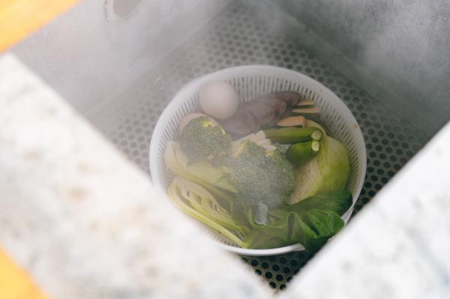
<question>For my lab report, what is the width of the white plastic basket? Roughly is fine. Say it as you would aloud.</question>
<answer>twenty-four centimetres</answer>
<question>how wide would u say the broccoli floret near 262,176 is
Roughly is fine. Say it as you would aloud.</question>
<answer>eight centimetres</answer>
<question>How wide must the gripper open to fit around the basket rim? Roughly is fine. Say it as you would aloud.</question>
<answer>twenty-five centimetres</answer>
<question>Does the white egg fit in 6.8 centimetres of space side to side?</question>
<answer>yes</answer>
